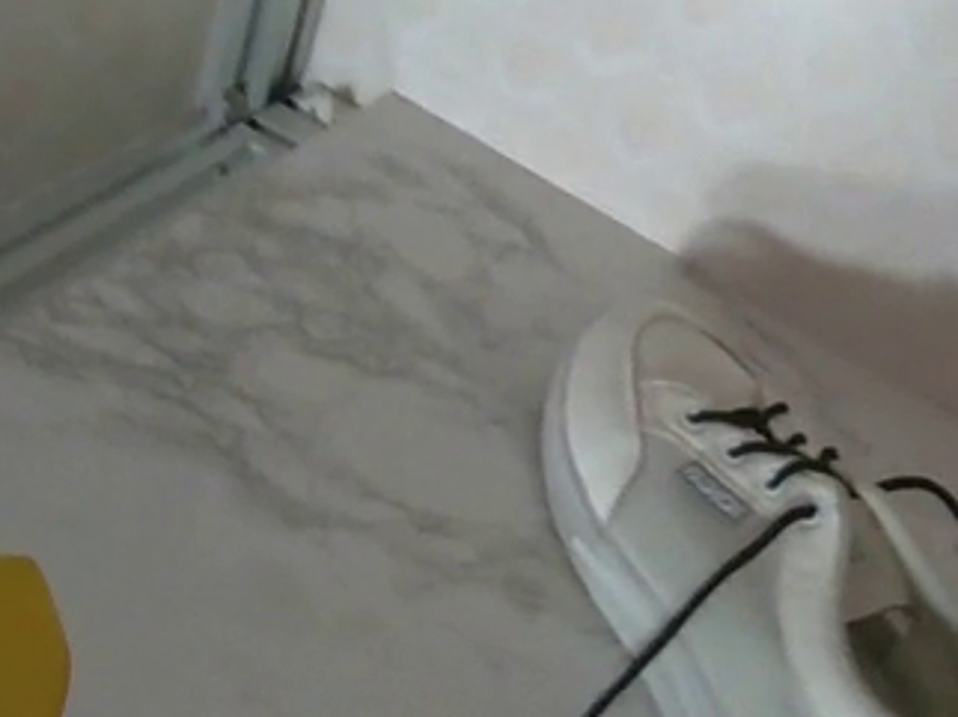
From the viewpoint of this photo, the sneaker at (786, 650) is 322 mm away.
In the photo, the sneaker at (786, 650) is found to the right of the gripper.
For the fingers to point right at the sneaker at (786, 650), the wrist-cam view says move down.
